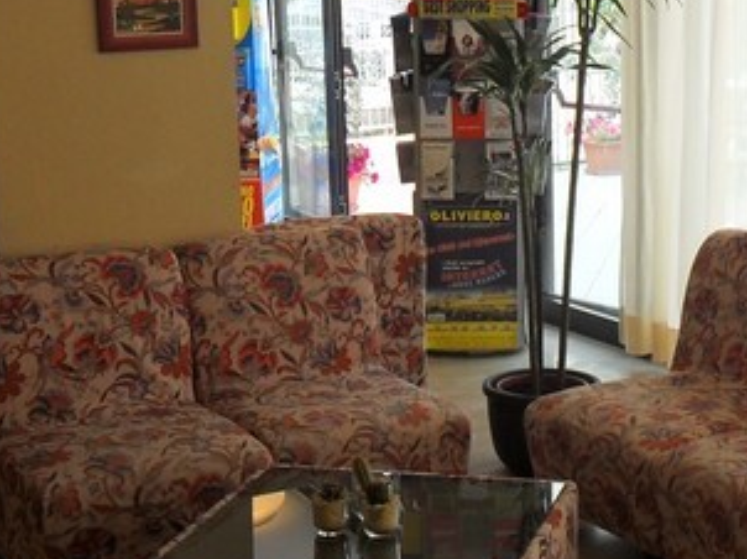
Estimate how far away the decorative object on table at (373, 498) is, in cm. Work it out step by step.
Endpoints: (364, 459), (373, 538)
Physical size ≈ 16.4 cm
Apparent size = √((373 - 364)² + (538 - 459)²) = 80 px
Focal length ≈ 1540 px
Depth = focal length · physical size / apparent size = 1540 · 16.4 / 80 = 315.7 cm
